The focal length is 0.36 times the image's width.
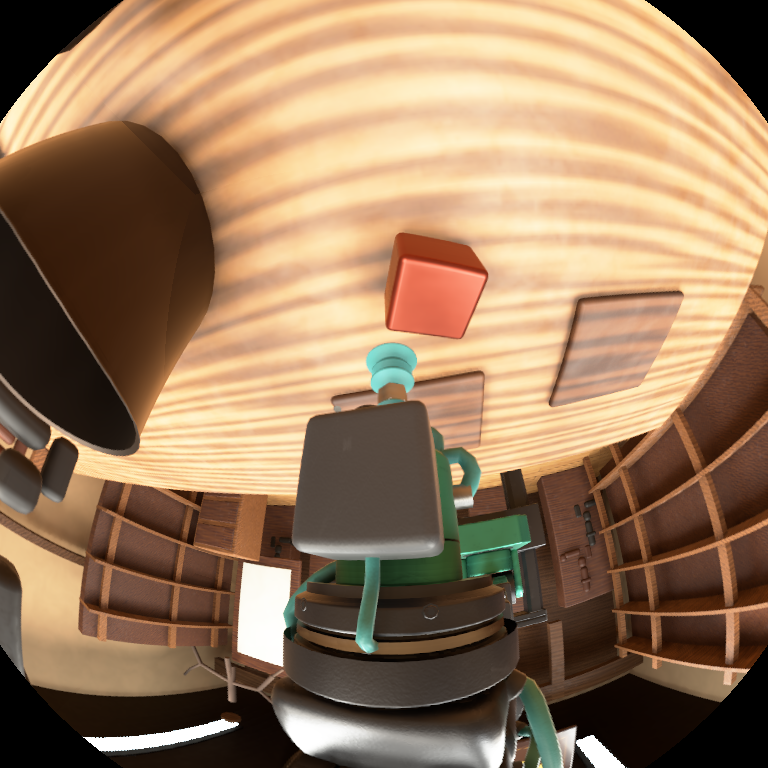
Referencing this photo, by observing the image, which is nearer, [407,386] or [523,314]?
[407,386]

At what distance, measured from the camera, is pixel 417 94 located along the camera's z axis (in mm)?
105

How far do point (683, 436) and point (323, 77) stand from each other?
2.401 metres

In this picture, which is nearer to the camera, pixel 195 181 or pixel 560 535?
pixel 195 181

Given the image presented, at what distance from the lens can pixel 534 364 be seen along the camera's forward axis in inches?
11.50

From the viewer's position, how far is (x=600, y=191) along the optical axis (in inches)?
5.42

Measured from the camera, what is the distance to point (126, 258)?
0.293ft

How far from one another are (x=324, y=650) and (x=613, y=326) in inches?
13.60

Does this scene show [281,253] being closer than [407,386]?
No

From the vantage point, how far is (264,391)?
1.057ft

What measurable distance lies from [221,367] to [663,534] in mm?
3205

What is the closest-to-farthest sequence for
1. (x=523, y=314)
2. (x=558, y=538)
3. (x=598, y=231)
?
(x=598, y=231) < (x=523, y=314) < (x=558, y=538)

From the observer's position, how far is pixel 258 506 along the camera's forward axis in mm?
2808

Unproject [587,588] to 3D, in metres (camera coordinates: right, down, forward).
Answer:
(2.305, 2.316, 1.958)

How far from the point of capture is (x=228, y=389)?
0.319m

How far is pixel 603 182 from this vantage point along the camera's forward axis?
131mm

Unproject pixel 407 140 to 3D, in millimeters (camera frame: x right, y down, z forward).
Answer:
(15, -156, 131)

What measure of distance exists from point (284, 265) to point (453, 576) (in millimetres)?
226

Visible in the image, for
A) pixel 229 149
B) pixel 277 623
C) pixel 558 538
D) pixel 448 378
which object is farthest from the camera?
pixel 558 538

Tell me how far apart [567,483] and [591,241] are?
373.5cm

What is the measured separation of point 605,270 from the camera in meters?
0.192

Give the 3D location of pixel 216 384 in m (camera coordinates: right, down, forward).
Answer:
(-0.212, 0.001, 0.311)

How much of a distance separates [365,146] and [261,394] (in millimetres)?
291
